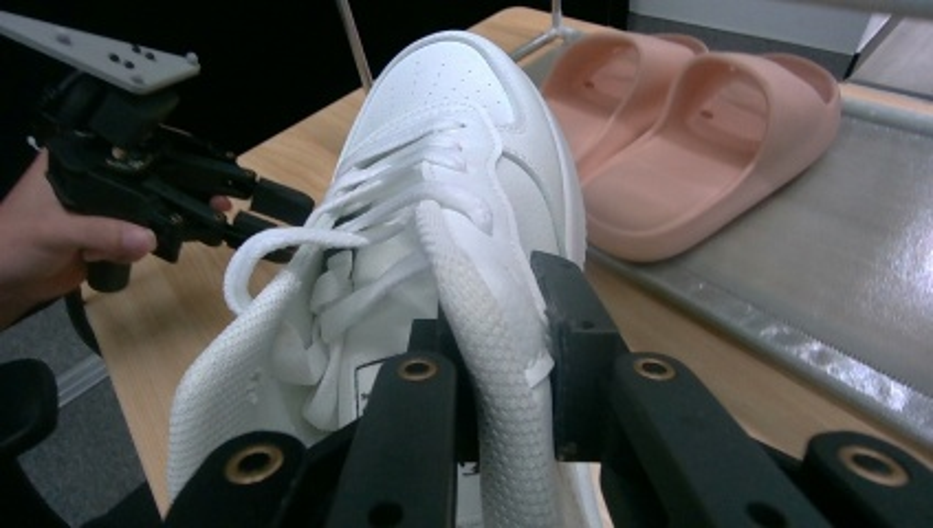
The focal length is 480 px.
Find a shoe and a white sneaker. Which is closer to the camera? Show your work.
Shoe: pixel (747, 126), depth: about 37.4 cm
White sneaker: pixel (452, 196), depth: about 9.8 cm
Depths: 9.8 < 37.4
Closer to the camera: white sneaker
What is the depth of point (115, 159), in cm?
25.9
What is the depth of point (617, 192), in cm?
32.9
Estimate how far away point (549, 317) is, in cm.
8.4
